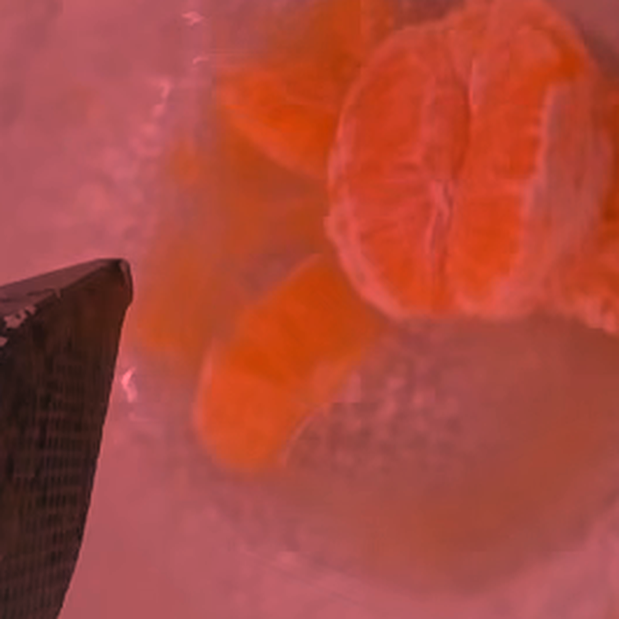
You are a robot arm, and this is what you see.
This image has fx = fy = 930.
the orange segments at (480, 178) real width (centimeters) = 4.7
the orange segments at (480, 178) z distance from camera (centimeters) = 14.7
